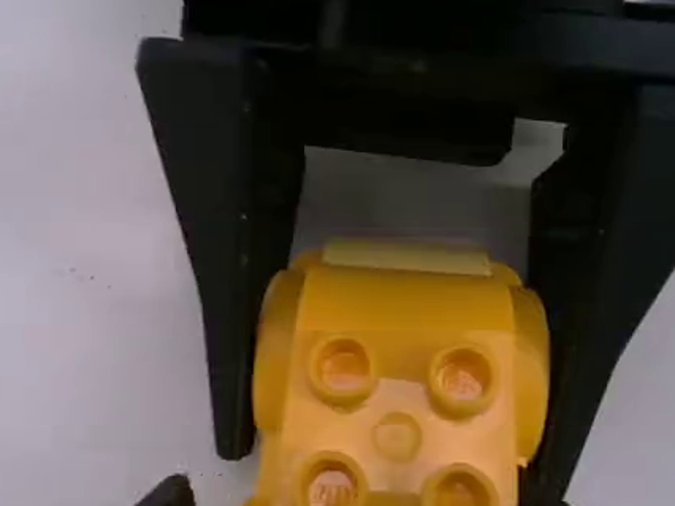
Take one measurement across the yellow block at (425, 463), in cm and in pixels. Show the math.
True span: about 3.8 cm
Edges: (263, 442), (517, 476)
Span in pixels = sqrt((517 - 263)^2 + (476 - 442)^2) = 256 px
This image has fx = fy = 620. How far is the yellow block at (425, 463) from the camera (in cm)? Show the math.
Distance from the camera = focal length * true span / span in pixels = 620 * 3.8 / 256 = 9.2 cm
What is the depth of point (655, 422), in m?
0.141
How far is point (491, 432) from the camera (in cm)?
8.7
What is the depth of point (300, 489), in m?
0.083
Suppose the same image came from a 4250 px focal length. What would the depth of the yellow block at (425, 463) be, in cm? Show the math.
Distance from the camera = focal length * true span / span in pixels = 4250 * 3.8 / 256 = 63.1 cm
